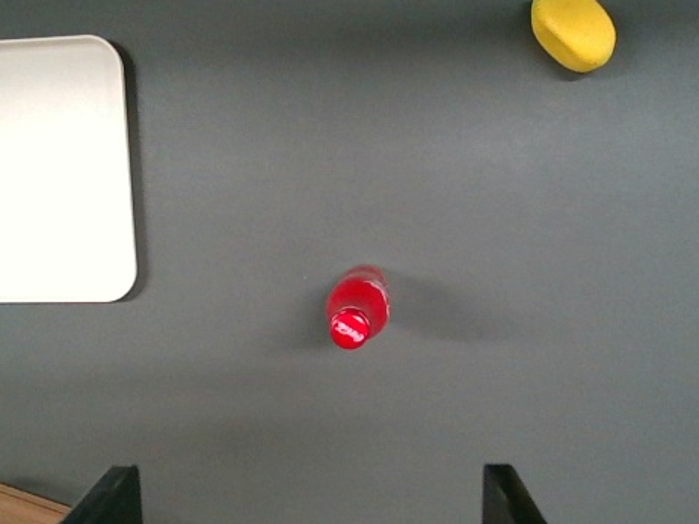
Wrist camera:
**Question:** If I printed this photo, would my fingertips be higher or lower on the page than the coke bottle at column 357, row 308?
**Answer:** The fingertips are lower in the photo.

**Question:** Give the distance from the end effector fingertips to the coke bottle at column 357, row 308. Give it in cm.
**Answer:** Distance is 26.5 centimetres.

